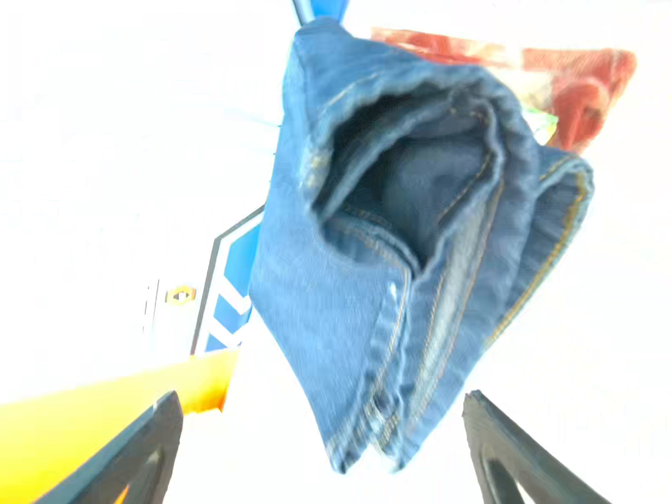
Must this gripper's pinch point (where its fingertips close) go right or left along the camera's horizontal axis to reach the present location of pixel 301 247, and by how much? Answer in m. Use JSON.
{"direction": "left", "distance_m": 0.021}

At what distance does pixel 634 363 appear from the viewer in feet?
0.51

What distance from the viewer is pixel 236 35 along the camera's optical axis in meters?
0.29

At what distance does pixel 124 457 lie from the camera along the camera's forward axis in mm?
67

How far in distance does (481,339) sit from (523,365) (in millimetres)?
92

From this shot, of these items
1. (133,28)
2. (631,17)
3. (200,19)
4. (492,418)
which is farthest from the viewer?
(200,19)

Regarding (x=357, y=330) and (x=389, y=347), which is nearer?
(x=389, y=347)

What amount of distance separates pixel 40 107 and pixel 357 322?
1.068 feet

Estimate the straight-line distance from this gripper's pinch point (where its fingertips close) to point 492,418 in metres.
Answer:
0.05

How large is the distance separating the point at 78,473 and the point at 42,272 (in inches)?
14.33

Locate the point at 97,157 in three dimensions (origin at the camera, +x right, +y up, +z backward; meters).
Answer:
(-0.247, 0.092, -0.277)

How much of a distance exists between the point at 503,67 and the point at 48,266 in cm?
47.2

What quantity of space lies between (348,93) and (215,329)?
1.606ft

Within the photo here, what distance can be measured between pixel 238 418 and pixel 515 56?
59.6cm

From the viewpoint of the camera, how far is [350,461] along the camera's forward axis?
0.607 ft

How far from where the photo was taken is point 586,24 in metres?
0.17

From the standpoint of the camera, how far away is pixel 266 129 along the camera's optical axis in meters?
0.36

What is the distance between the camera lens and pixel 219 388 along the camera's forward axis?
1.922ft

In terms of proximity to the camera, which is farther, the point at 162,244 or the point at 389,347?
the point at 162,244

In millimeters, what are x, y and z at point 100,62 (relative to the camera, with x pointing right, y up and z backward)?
(-215, 162, -242)

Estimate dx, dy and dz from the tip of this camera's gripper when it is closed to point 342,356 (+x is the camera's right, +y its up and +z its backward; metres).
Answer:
(0.010, -0.017, -0.095)

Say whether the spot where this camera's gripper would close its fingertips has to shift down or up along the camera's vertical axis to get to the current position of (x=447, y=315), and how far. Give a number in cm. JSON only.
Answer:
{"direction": "up", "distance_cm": 2.2}

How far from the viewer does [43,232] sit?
283mm

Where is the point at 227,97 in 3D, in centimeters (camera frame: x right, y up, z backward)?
(-12.7, 16.8, -31.7)

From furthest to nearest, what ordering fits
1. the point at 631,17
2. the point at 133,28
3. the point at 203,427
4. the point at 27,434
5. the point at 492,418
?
the point at 203,427 → the point at 27,434 → the point at 133,28 → the point at 631,17 → the point at 492,418

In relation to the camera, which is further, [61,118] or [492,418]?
[61,118]

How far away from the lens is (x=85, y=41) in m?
0.23
